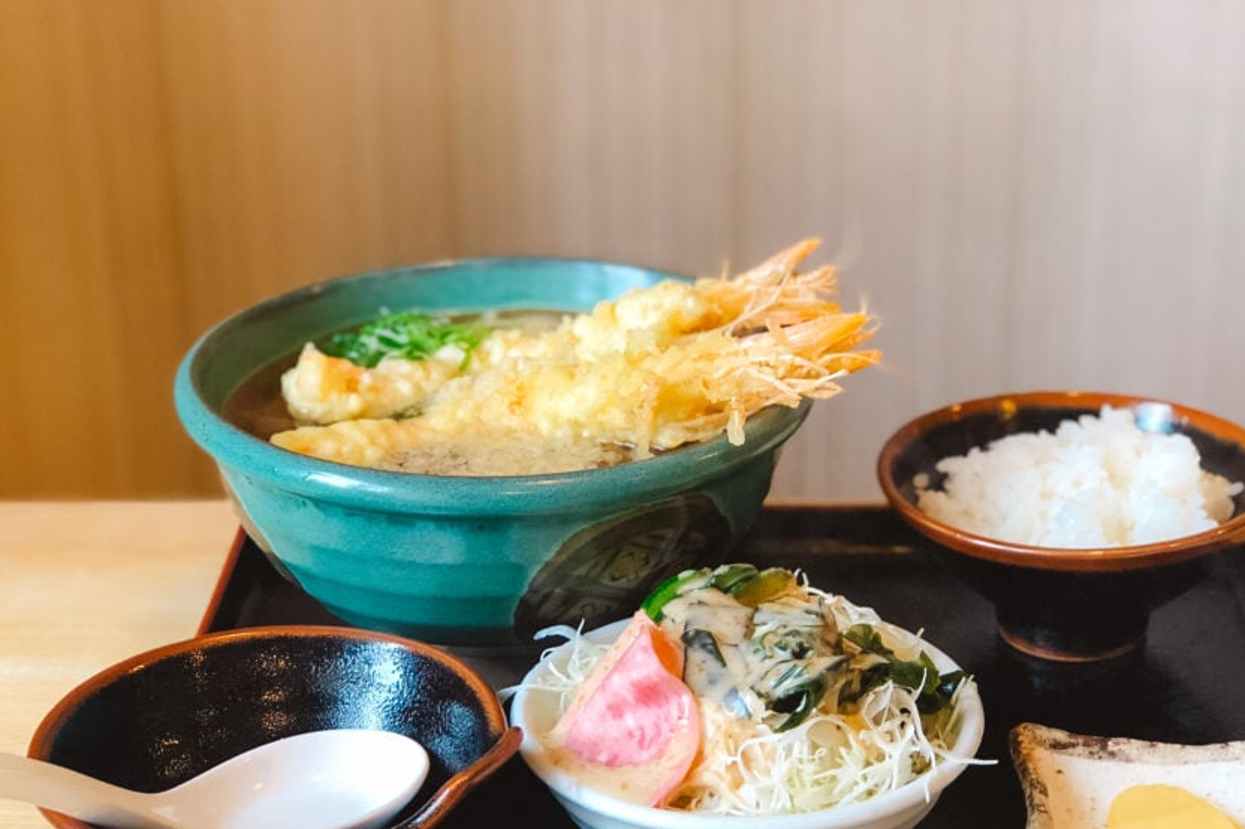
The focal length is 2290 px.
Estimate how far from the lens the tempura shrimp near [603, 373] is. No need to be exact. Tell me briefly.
Approximately 784 mm.
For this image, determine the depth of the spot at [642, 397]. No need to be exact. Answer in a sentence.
The camera is 775 mm from the spot at [642, 397].
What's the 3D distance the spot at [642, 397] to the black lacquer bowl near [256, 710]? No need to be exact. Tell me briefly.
Just about 166 mm.
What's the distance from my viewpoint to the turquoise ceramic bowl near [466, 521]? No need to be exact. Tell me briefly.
About 734 mm.
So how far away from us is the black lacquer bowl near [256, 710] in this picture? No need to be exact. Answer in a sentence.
Its depth is about 731 mm.
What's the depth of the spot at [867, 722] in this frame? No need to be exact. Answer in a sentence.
The camera is 685 mm from the spot at [867, 722].
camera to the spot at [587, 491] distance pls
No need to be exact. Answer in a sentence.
It's roughly 727 mm from the lens.
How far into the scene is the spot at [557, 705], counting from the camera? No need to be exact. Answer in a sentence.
That's 707 mm.
